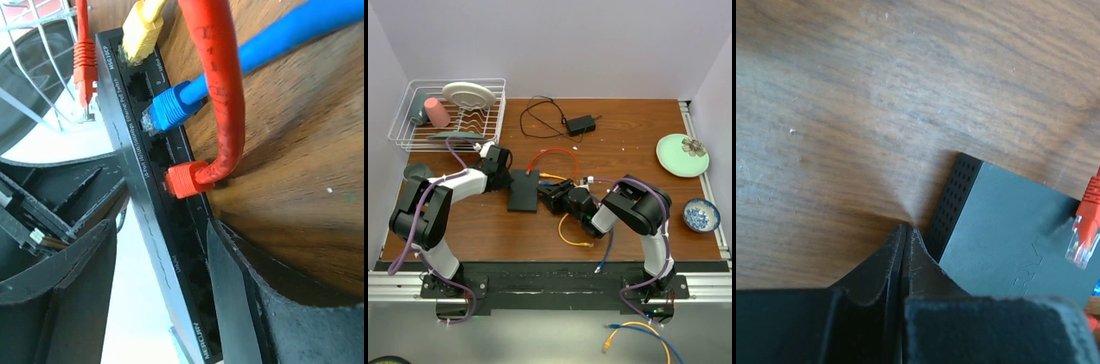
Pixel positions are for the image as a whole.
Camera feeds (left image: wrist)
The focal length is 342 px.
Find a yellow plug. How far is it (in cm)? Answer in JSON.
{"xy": [141, 29], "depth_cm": 11.9}
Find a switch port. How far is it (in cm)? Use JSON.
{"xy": [157, 155], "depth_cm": 15.2}
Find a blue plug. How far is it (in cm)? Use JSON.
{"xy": [170, 112], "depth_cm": 12.6}
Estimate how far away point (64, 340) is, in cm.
7.5
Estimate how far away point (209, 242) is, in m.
0.145
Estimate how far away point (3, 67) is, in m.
0.320
